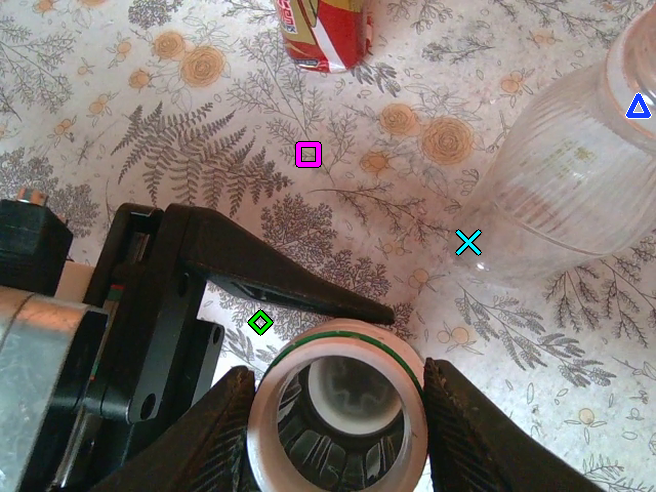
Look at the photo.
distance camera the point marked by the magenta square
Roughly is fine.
Approx. 310 millimeters
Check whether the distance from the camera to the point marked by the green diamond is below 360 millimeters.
Yep
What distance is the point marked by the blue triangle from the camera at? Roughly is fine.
Approx. 96 millimeters
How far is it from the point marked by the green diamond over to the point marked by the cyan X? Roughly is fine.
Approx. 152 millimeters
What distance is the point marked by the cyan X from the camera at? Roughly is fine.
Approx. 251 millimeters
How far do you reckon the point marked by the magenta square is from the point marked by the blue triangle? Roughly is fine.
Approx. 235 millimeters
